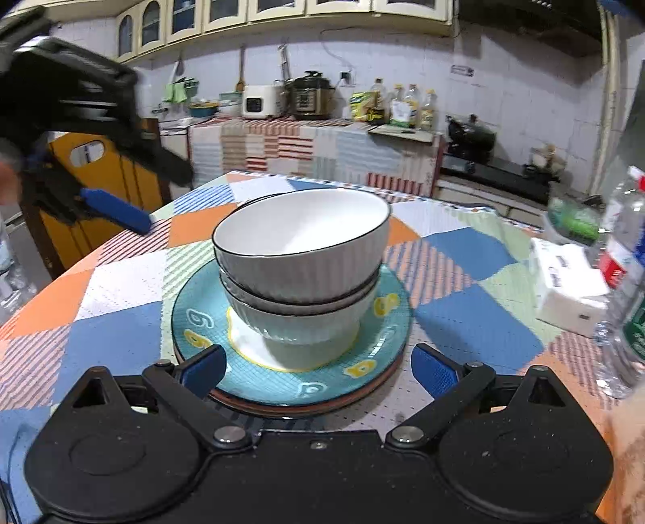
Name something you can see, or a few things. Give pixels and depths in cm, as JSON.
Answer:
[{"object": "kitchen counter", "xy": [306, 141], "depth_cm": 126.3}, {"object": "darker plate", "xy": [306, 407], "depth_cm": 16.7}, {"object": "teal plate", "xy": [387, 323], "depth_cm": 23.7}, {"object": "white tissue box", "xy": [564, 282], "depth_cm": 25.6}]

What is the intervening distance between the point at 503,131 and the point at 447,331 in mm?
1513

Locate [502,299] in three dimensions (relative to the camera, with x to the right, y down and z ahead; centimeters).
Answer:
(22.3, 2.2, 31.1)

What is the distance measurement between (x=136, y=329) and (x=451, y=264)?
15.19 inches

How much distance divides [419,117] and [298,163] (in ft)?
2.250

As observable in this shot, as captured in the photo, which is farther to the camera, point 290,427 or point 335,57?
point 335,57

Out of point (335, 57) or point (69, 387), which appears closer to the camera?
point (69, 387)

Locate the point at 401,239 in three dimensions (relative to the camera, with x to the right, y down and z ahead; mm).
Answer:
(123, -62, 423)

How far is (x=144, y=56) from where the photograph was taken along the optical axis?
145.0cm

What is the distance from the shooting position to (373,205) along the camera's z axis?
19.8cm

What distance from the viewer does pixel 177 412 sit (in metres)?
0.062

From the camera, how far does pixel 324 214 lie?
8.99 inches

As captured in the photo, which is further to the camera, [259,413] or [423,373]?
[259,413]

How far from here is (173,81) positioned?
1658 mm

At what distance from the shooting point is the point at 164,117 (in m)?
1.876

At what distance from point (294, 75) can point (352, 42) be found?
39.8 cm

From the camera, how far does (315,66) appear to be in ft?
4.531

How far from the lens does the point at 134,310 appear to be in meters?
0.289
